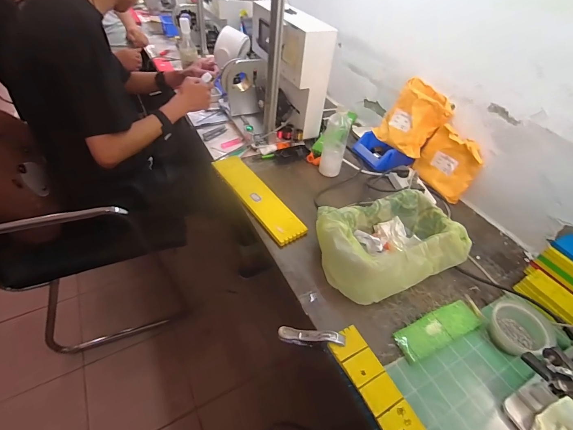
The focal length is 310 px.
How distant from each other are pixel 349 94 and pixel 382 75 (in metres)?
0.166

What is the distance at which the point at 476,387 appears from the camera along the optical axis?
0.519 metres

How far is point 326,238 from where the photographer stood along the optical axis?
624mm

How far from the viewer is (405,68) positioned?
958 millimetres

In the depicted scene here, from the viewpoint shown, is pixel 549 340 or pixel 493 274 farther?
pixel 493 274

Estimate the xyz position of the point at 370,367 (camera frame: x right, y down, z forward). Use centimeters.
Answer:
(13.5, 24.4, 50.6)

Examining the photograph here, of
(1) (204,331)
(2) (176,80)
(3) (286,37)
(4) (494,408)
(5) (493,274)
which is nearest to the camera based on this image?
(4) (494,408)

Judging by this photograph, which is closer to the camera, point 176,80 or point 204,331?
point 176,80

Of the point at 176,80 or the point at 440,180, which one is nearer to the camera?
the point at 440,180

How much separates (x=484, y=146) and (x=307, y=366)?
970mm

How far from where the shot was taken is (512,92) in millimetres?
685

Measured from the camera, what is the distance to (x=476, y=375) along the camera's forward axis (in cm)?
53.1

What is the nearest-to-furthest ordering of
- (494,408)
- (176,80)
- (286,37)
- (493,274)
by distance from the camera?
(494,408) → (493,274) → (286,37) → (176,80)

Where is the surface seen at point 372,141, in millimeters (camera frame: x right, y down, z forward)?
(275, -236, 973)

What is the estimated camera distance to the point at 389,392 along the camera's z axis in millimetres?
483

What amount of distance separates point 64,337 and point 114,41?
4.092 ft

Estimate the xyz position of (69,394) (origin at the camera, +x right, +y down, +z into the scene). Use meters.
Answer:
(-0.722, 0.595, 1.077)

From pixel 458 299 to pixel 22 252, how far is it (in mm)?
1113

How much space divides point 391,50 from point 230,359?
49.29 inches

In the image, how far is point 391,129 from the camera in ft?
2.949

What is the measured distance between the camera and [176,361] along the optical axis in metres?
1.146

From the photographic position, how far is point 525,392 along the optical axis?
0.492 m

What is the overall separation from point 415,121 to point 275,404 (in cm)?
108.5
